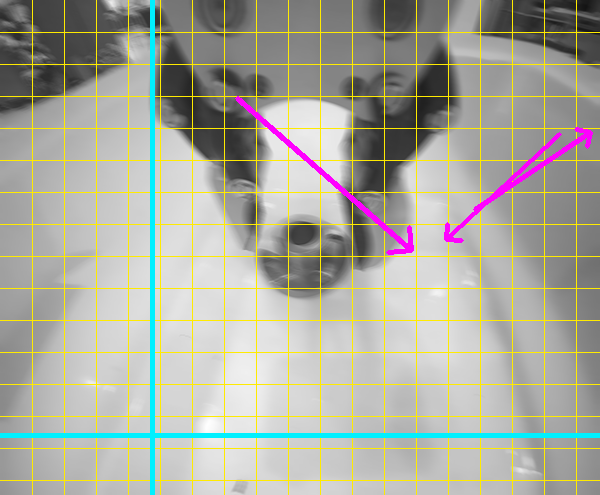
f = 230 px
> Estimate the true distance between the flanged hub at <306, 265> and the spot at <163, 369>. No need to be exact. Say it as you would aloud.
Nine centimetres.
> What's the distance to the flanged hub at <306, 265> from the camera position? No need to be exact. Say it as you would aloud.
Thirteen centimetres.
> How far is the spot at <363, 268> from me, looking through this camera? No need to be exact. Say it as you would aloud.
Twelve centimetres.
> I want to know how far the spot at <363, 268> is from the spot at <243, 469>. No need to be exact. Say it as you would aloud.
Ten centimetres.
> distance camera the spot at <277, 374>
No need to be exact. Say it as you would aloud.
Ten centimetres.
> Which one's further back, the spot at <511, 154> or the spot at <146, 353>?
The spot at <511, 154>.
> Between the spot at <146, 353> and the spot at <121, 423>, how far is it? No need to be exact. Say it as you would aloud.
Three centimetres.
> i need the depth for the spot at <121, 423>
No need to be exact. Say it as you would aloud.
Nine centimetres.
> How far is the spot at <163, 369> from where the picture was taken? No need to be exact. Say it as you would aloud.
Eleven centimetres.
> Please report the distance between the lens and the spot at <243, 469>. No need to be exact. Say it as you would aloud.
Eight centimetres.
